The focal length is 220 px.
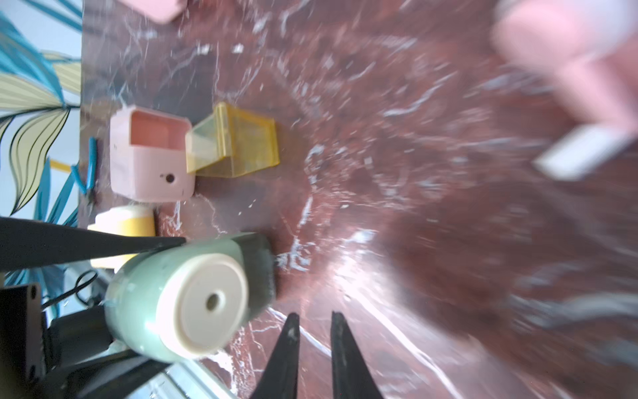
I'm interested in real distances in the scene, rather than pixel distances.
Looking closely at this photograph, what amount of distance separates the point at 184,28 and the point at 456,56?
27.2 centimetres

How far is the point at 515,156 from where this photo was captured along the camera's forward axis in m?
0.103

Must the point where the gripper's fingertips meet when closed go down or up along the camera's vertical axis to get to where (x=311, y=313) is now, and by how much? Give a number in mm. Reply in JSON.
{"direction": "down", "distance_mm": 29}

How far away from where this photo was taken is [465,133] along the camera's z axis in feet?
0.372

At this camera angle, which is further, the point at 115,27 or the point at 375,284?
the point at 115,27

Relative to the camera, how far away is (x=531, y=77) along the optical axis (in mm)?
100

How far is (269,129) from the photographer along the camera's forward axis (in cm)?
16.9

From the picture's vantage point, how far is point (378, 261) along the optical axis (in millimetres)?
138

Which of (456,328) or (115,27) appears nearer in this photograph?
(456,328)

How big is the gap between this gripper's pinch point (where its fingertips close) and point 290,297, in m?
0.085

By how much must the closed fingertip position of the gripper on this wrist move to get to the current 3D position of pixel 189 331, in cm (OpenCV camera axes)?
(-6.1, 1.1, 1.5)

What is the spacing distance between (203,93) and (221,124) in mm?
119

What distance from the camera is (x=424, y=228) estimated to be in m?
0.124

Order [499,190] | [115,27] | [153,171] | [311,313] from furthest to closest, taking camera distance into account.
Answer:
1. [115,27]
2. [153,171]
3. [311,313]
4. [499,190]

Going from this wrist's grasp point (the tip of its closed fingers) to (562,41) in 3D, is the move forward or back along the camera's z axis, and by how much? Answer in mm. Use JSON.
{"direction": "back", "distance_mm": 25}

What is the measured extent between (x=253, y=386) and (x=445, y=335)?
170mm

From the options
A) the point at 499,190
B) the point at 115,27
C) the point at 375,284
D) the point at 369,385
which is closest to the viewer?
the point at 369,385

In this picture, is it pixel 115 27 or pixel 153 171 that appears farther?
pixel 115 27

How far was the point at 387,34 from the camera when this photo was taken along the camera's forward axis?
0.434 feet

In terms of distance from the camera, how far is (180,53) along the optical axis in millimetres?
249

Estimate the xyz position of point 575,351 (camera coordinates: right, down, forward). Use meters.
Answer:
(0.111, 0.061, 0.094)

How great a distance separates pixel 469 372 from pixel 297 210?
13.0 cm

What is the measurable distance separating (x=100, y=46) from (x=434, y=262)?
57.1 cm

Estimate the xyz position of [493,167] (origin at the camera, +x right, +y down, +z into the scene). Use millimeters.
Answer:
(87, -13, 108)

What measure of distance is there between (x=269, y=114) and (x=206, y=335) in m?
0.146

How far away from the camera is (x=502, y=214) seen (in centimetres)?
10.6

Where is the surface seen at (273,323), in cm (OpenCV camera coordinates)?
(-3.2, 9.7, 18.4)
